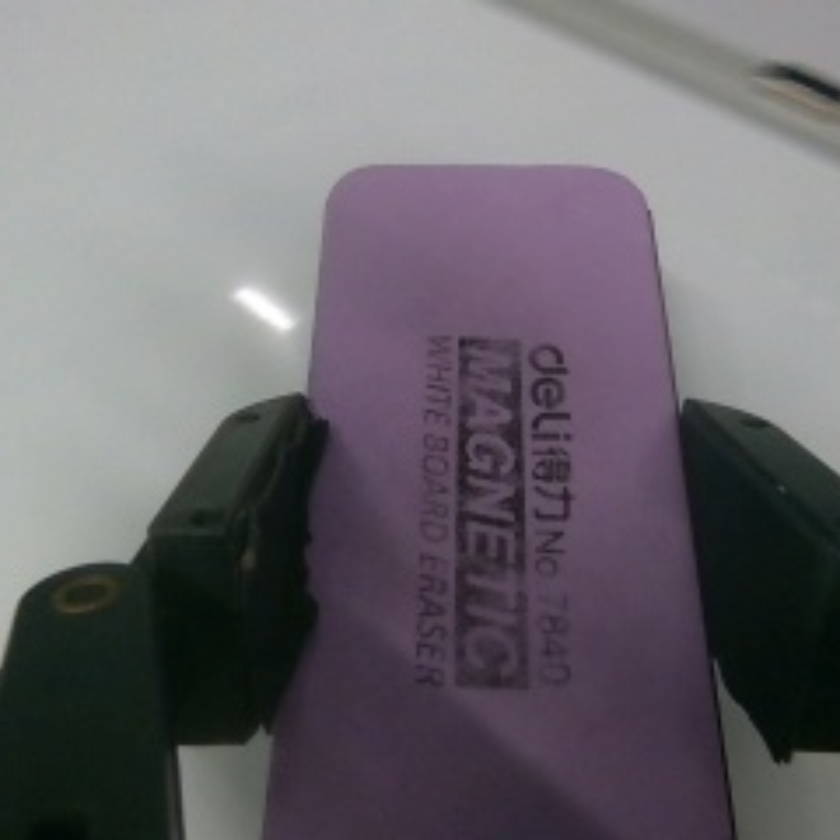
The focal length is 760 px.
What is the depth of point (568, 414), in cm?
8.9
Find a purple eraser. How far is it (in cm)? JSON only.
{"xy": [495, 715], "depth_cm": 7.5}
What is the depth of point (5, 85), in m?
0.169
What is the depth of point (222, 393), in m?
0.135
